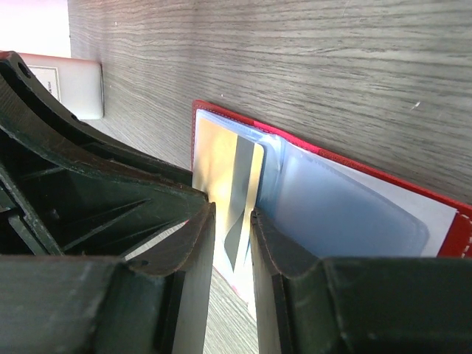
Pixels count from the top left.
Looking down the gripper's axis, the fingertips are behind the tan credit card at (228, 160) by 25 mm.
